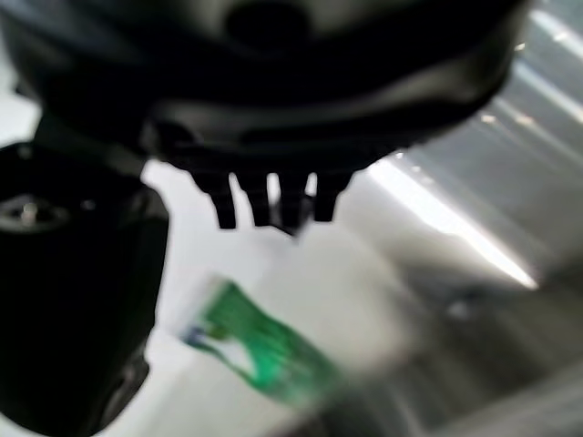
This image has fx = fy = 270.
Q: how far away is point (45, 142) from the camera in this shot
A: about 62 millimetres
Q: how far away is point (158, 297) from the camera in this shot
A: about 72 millimetres
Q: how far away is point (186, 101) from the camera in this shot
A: about 49 millimetres
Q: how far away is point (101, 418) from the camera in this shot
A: about 65 millimetres
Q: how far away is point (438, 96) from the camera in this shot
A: about 52 millimetres
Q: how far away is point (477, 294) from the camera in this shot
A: about 248 millimetres
